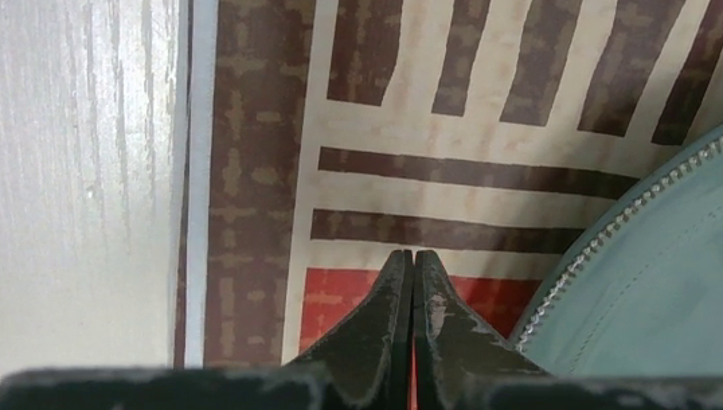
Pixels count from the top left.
**I want to know how far the spot at 499,278 is from the camera. Roughly is fine.**
approx. 0.17 m

**How long would a straight line from the spot at 192,327 to the spot at 559,137 be? Roughly is fine.**
approx. 0.11 m

**How much distance separates the camera from the spot at 293,334? Roughly is fine.**
approx. 0.17 m

**Could you estimate how far the spot at 559,137 is from the camera? Roughly is fine.**
approx. 0.14 m

**Quick one: the spot at 358,382 or the spot at 192,327, which is farther out from the camera?**
the spot at 192,327

**Guess how far the spot at 562,293 is from the lens. Roughly is fine.**
approx. 0.15 m

**Tell me if the spot at 253,340 is beyond 0.09 m from the camera. Return a boolean.**
true

